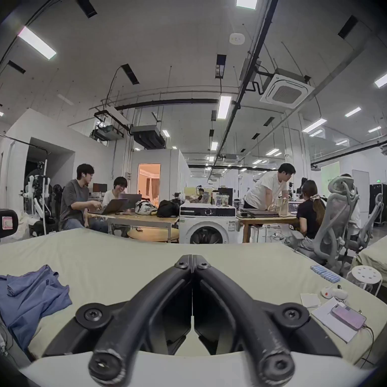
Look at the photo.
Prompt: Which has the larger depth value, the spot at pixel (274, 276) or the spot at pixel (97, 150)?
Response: The spot at pixel (97, 150).

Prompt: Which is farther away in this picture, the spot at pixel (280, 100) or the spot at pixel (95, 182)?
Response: The spot at pixel (95, 182).

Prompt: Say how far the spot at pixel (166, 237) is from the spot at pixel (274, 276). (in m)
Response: 1.30 m.

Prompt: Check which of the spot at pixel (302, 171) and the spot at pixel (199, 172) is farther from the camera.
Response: The spot at pixel (199, 172).

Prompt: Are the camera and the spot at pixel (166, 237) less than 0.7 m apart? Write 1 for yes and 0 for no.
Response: 0

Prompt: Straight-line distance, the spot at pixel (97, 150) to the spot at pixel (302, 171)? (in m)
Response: 8.87 m.

